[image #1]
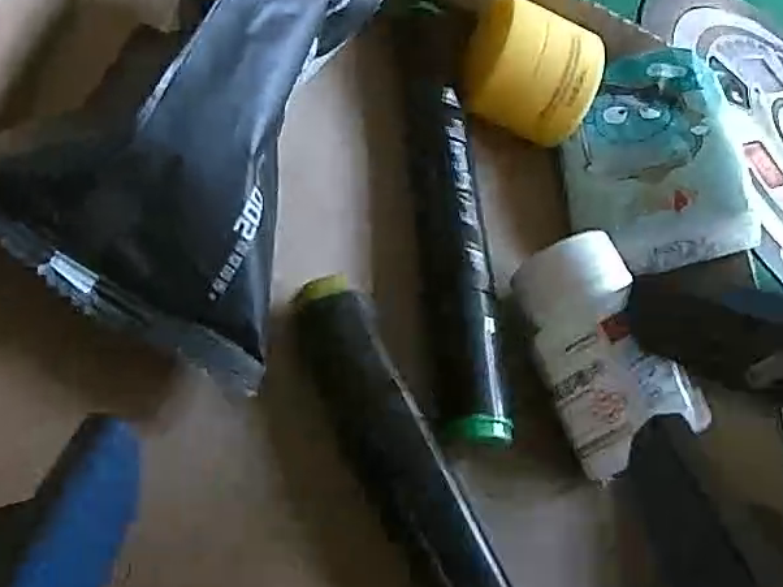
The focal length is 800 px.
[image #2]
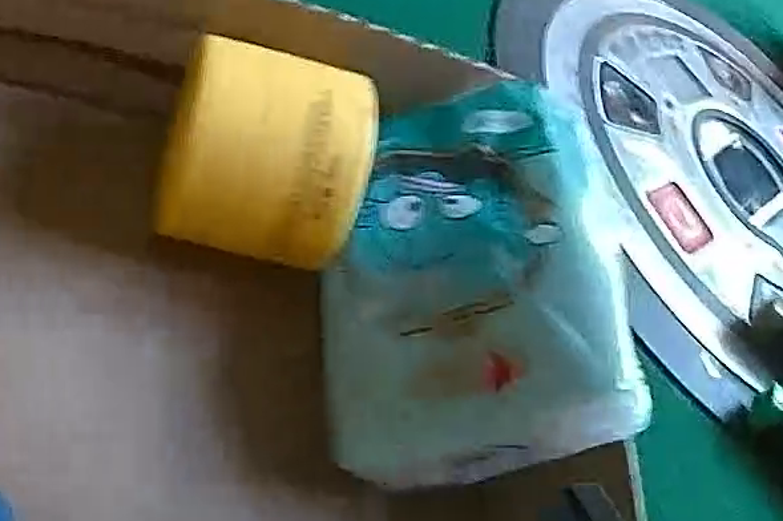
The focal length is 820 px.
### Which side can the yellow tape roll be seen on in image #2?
left

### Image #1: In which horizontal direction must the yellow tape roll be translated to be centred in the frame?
left

